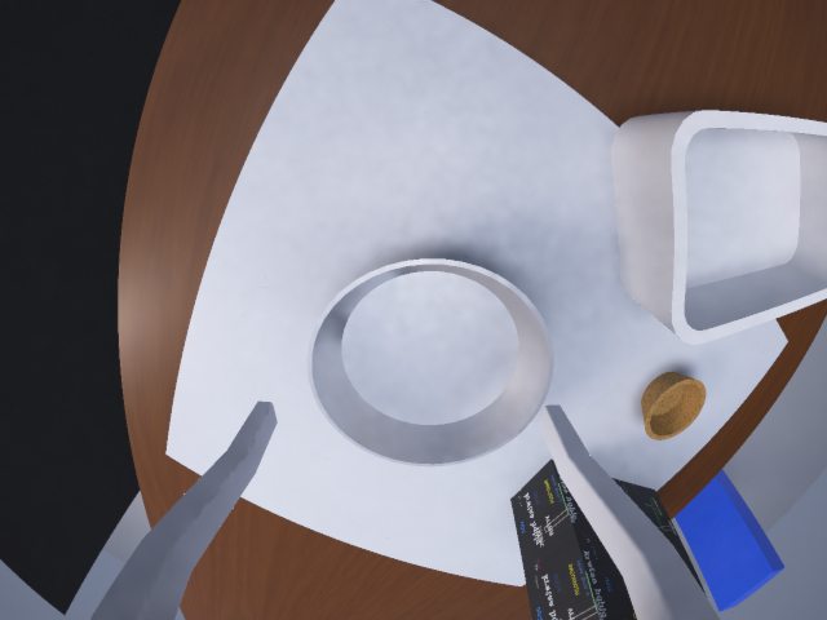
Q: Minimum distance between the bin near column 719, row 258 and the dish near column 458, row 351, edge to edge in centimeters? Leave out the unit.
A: 5.4
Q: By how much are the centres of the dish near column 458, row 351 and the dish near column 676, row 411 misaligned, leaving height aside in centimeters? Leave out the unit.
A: 17.1
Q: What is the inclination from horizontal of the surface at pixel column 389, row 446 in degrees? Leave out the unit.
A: 68
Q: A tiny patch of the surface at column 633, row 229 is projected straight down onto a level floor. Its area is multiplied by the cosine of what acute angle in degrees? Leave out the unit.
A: 90
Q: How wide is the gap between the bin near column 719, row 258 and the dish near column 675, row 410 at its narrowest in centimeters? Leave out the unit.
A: 4.9
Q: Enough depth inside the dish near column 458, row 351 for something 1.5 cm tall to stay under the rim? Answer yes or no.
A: Yes
